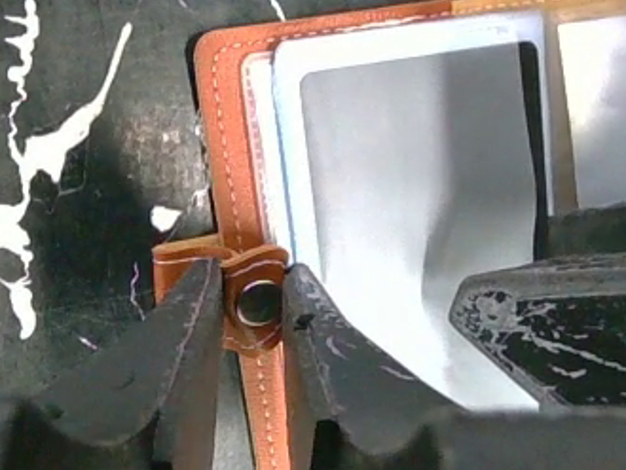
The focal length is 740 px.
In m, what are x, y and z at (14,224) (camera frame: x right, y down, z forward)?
(-0.058, -0.002, 0.139)

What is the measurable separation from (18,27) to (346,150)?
6.9cm

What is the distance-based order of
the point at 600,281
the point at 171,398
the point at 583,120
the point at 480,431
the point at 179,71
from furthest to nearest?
the point at 583,120 > the point at 179,71 > the point at 600,281 > the point at 171,398 > the point at 480,431

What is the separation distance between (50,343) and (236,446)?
47 mm

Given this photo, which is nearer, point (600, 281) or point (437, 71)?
point (600, 281)

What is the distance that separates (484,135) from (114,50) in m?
0.080

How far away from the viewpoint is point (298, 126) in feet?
0.490

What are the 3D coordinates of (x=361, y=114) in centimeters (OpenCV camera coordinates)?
(1.0, -2.5, 15.3)

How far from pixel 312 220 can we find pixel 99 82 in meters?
0.051

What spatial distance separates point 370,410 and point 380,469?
3.5 cm

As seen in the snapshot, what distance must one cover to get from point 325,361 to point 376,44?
80 millimetres

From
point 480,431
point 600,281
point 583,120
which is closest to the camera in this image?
point 480,431

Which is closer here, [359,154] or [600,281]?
[600,281]

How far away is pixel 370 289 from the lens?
16.1 centimetres

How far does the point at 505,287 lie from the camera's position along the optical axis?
13.8 cm

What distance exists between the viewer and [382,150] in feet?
0.511

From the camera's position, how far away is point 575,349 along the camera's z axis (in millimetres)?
133

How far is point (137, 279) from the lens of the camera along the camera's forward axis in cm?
15.0

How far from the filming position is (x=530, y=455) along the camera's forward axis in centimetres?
3.3

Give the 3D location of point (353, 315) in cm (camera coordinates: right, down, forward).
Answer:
(0.8, 1.7, 16.1)

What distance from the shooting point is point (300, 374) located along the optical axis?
9.1cm

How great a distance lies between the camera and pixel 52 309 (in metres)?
0.145
